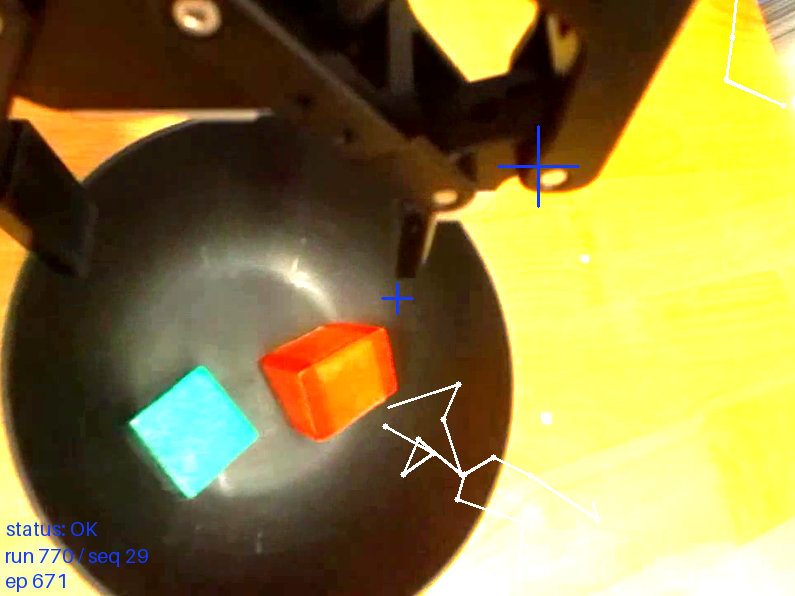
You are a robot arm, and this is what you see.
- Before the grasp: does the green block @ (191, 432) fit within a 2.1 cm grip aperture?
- no
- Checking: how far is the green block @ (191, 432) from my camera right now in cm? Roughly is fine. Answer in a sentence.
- The green block @ (191, 432) sits about 22 cm away.
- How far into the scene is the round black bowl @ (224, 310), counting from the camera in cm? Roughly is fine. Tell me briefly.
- Estimated at 25 cm.
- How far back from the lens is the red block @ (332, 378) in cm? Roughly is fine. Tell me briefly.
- Roughly 23 cm.
